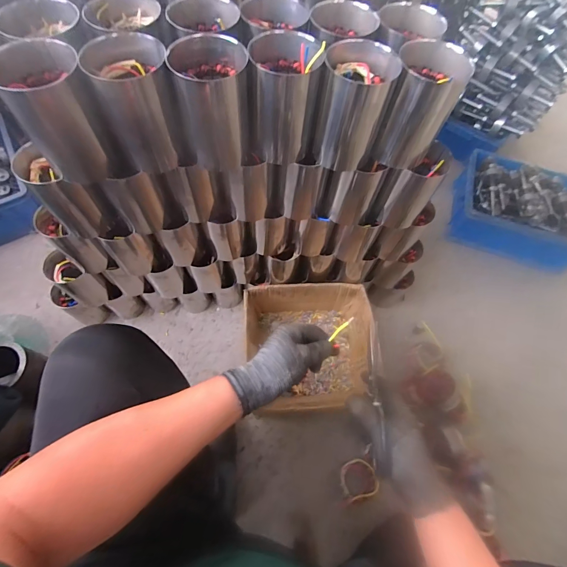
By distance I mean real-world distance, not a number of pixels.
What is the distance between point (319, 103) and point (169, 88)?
0.18 meters

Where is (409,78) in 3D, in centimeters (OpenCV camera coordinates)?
(15.4, -24.9, 39.1)

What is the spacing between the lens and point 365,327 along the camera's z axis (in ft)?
2.61

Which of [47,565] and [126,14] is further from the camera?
[126,14]

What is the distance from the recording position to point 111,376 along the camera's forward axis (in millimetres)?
425

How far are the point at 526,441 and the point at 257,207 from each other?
0.91m

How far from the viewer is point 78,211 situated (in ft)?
1.67

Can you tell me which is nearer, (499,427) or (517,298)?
(499,427)

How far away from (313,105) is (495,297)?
3.058 feet

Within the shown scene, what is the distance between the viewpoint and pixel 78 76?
346 millimetres

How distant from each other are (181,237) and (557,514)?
1.06m

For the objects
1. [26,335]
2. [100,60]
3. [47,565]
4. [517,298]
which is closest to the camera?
[47,565]

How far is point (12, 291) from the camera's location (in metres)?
0.90

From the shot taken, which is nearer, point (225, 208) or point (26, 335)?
point (225, 208)

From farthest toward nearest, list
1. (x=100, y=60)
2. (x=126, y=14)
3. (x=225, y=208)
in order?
(x=225, y=208) → (x=126, y=14) → (x=100, y=60)

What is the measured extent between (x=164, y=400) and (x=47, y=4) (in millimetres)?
494

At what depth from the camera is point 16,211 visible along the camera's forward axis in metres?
0.89

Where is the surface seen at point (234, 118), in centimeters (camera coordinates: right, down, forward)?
(-6.3, -21.3, 41.3)

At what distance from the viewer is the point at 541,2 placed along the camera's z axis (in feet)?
2.84

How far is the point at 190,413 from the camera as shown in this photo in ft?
1.15

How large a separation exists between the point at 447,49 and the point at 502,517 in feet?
3.04

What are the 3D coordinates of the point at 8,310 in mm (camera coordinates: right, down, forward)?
(-753, 75, 878)

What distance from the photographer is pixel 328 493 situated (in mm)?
732
